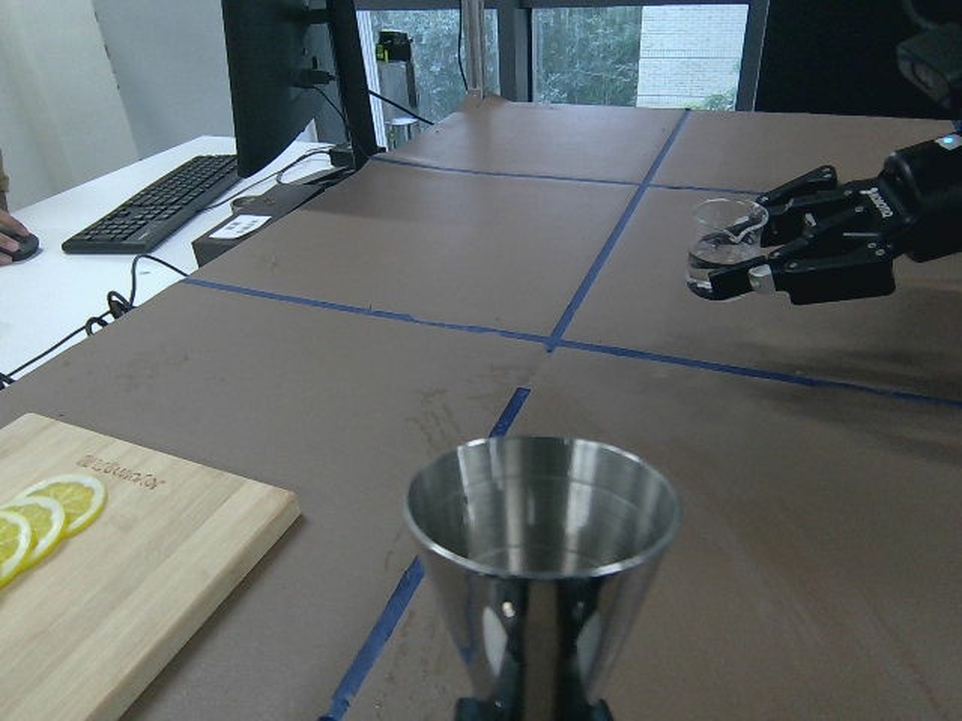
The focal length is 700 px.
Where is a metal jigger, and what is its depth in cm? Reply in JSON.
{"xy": [519, 597], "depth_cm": 17.9}
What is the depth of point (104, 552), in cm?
38.4
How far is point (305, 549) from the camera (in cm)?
40.1
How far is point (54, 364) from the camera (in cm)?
58.8
